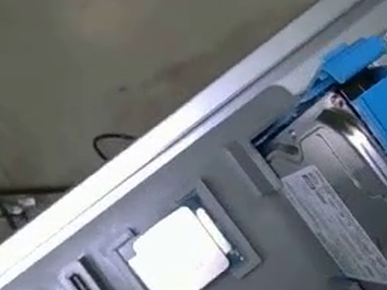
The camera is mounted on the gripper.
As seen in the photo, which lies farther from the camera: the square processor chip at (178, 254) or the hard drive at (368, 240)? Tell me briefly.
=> The square processor chip is farther.
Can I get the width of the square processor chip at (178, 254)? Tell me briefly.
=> Close to 5.1 cm.
